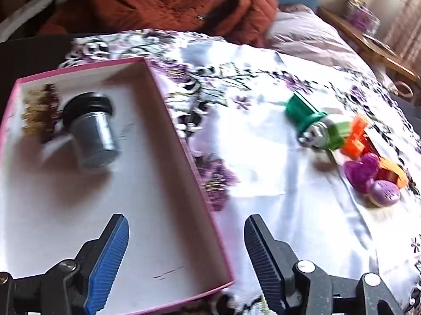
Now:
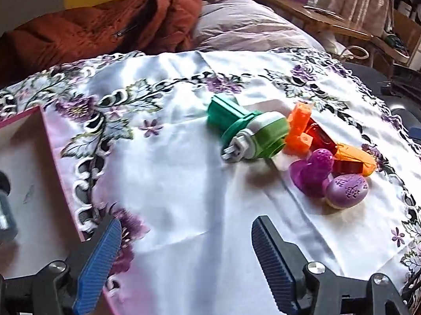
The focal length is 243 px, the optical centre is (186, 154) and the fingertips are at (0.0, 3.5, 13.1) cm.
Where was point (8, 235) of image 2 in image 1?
[107, 159]
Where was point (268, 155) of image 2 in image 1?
[330, 149]
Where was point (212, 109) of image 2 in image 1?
[291, 101]
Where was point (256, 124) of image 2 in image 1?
[328, 120]
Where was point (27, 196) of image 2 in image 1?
[123, 131]
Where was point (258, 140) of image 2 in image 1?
[329, 133]
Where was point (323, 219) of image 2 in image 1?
[365, 210]
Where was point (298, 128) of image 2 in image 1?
[355, 133]
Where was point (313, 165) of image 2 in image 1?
[363, 165]
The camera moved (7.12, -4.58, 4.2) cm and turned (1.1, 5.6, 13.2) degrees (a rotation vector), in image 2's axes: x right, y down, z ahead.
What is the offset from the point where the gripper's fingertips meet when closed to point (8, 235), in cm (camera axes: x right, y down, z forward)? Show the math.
Same point in image 1: (107, 159)
Lens distortion: too large to triangulate
Depth by eye ≈ 16.6 cm
Right of the camera ≈ -16.1 cm
Down from the camera ≈ 7.4 cm
From the fingertips = (right, down, depth) - fingertips = (-16.1, 7.4, 16.6) - (0.0, 3.5, 13.1) = (-16.1, 3.9, 3.5) cm
Would the fingertips close on that exact spot? no
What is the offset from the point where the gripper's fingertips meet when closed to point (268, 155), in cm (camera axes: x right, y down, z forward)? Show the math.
Same point in image 1: (330, 149)
Lens distortion: too large to triangulate
Depth by eye ≈ 26.7 cm
Right of the camera ≈ 9.4 cm
Down from the camera ≈ 0.2 cm
From the fingertips = (right, down, depth) - fingertips = (9.4, 0.2, 26.7) - (0.0, 3.5, 13.1) = (9.4, -3.3, 13.6) cm
Would the fingertips close on that exact spot? no
